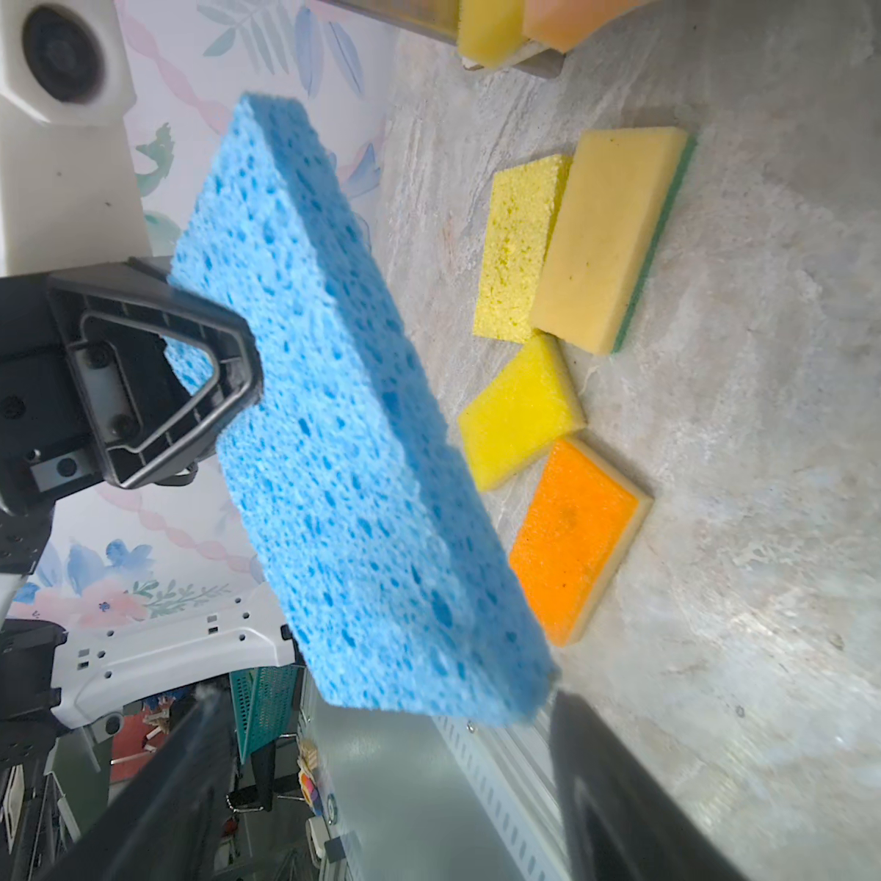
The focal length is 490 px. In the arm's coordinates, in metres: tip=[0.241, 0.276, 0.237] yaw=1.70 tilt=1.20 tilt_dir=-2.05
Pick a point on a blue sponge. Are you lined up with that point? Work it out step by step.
Blue sponge: at (391, 579)
Going straight down, the gripper lands at: (466, 703)
Error right in the picture ≈ -0.009 m
Error up in the picture ≈ 0.023 m
Picture right, in the arm's axes = (cos(yaw), sin(yaw)) = (cos(1.70), sin(1.70)) = (-0.129, 0.992)
Picture up, in the arm's axes = (-sin(yaw), cos(yaw)) = (-0.992, -0.129)
Move = error right · picture right + error up · picture up = -0.009 · (-0.129, 0.992) + 0.023 · (-0.992, -0.129) = (-0.022, -0.012) m
Goal = tip + move = (0.241, 0.276) + (-0.022, -0.012) = (0.219, 0.264) m
Length of the move = √((-0.022)² + (-0.012)²) = 0.025 m
Lined up (within 0.02 m)? 0.025 ≥ 0.02, so no
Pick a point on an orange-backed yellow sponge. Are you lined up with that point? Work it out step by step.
Orange-backed yellow sponge: at (586, 512)
Going straight down, the gripper lands at: (466, 703)
Error right in the picture ≈ -0.135 m (measured parallel to the ground, though from here the point appears right of the landing spot)
Error up in the picture ≈ 0.028 m
Picture right, in the arm's axes = (cos(yaw), sin(yaw)) = (cos(1.70), sin(1.70)) = (-0.129, 0.992)
Picture up, in the arm's axes = (-sin(yaw), cos(yaw)) = (-0.992, -0.129)
Move = error right · picture right + error up · picture up = -0.135 · (-0.129, 0.992) + 0.028 · (-0.992, -0.129) = (-0.010, -0.138) m
Goal = tip + move = (0.241, 0.276) + (-0.010, -0.138) = (0.231, 0.138) m
Length of the move = √((-0.010)² + (-0.138)²) = 0.138 m
Lined up (within 0.02 m)? 0.138 ≥ 0.02, so no
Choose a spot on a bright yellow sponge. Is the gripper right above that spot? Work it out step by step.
Bright yellow sponge: at (528, 188)
Going straight down, the gripper lands at: (466, 703)
Error right in the picture ≈ -0.177 m (measured parallel to the ground, though from here the point appears right of the landing spot)
Error up in the picture ≈ 0.248 m
Picture right, in the arm's axes = (cos(yaw), sin(yaw)) = (cos(1.70), sin(1.70)) = (-0.129, 0.992)
Picture up, in the arm's axes = (-sin(yaw), cos(yaw)) = (-0.992, -0.129)
Move = error right · picture right + error up · picture up = -0.177 · (-0.129, 0.992) + 0.248 · (-0.992, -0.129) = (-0.223, -0.208) m
Goal = tip + move = (0.241, 0.276) + (-0.223, -0.208) = (0.018, 0.068) m
Length of the move = √((-0.223)² + (-0.208)²) = 0.305 m
Lined up (within 0.02 m)? 0.305 ≥ 0.02, so no
